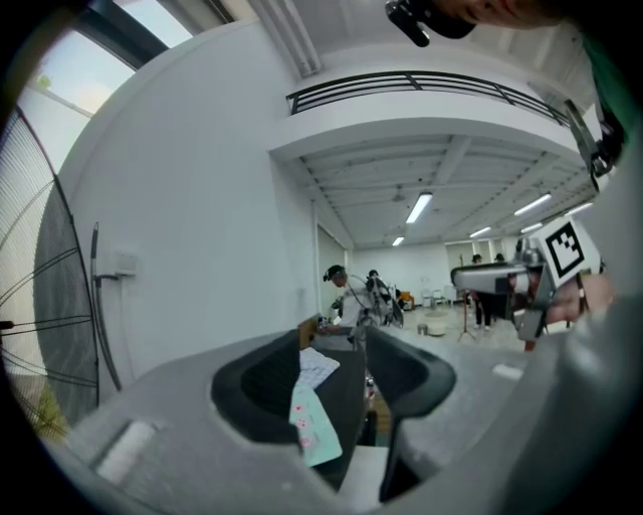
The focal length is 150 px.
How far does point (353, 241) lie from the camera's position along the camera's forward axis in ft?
16.612

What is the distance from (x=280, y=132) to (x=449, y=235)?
17.693 feet

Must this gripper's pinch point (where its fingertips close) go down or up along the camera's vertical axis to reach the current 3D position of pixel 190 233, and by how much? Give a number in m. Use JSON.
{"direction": "up", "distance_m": 0.146}

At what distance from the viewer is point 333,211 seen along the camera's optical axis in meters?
3.055

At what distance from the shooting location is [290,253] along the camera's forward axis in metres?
1.516

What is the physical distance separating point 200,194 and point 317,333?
5.662 feet

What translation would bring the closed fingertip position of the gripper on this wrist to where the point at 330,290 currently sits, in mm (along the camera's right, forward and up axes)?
(44, 3134, -756)

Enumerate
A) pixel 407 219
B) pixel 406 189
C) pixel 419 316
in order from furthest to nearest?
pixel 419 316 → pixel 407 219 → pixel 406 189

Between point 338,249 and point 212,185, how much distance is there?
3774 mm

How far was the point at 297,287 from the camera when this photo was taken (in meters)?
1.591

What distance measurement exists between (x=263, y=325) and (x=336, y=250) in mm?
3227

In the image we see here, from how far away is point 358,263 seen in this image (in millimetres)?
4998

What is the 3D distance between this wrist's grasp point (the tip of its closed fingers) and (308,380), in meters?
0.433

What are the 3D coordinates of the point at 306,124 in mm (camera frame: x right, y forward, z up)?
(-192, 1139, 1188)

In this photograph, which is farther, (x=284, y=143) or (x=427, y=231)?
(x=427, y=231)

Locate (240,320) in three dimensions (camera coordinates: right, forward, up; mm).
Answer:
(-543, 824, -420)

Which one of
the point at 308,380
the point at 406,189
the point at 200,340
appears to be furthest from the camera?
the point at 406,189

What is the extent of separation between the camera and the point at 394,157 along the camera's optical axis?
162.8 cm

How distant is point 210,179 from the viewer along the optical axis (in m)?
0.678

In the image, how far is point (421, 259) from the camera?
4.457m

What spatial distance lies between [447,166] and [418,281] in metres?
3.795

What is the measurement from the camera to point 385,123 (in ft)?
3.139

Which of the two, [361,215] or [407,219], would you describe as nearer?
[407,219]

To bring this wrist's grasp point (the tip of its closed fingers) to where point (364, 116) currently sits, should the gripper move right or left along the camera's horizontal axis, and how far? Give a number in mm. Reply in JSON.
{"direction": "right", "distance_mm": 293}

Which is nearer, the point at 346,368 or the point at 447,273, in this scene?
the point at 346,368

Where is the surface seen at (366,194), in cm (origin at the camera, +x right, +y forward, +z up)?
(67.6, 252.3, 103.1)

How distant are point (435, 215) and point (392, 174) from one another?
7.367 ft
